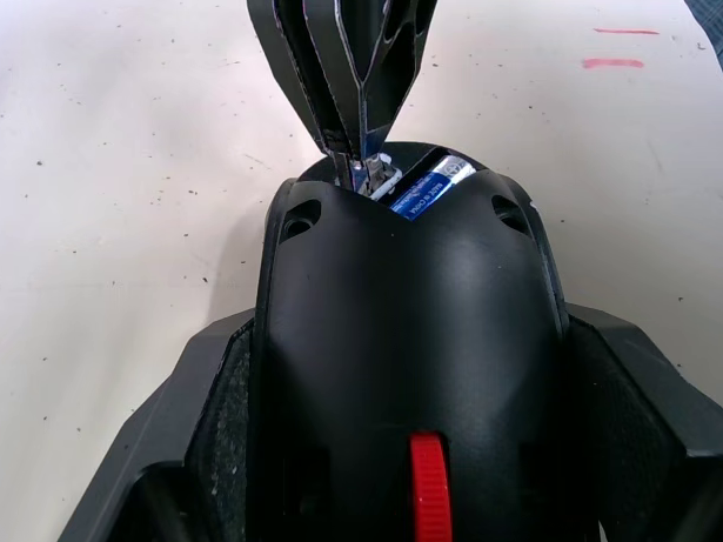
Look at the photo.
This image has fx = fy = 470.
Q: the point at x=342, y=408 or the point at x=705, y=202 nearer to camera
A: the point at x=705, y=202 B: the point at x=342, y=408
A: B
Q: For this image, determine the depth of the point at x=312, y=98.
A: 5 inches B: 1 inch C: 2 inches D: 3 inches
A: D
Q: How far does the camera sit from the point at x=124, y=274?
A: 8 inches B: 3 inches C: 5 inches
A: C
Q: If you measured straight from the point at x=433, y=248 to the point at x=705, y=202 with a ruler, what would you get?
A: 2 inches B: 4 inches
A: B
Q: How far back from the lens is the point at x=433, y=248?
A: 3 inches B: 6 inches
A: A
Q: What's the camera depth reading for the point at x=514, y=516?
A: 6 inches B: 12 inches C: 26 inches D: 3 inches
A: D
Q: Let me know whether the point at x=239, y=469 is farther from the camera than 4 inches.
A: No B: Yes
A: A
